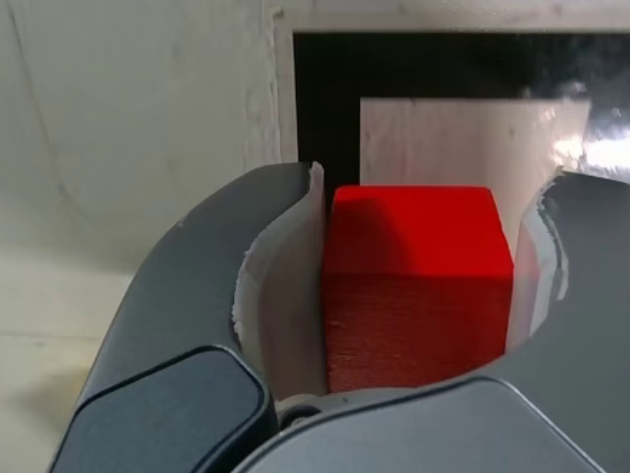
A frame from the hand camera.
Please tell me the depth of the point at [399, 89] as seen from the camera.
0.149 metres.
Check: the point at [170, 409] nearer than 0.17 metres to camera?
Yep.
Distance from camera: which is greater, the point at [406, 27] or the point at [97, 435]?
My answer is the point at [406, 27].
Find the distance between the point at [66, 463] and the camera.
It's about 0.064 metres away.
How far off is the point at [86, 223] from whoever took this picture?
Looks like 0.184 metres.
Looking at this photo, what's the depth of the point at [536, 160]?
0.154 metres from the camera.
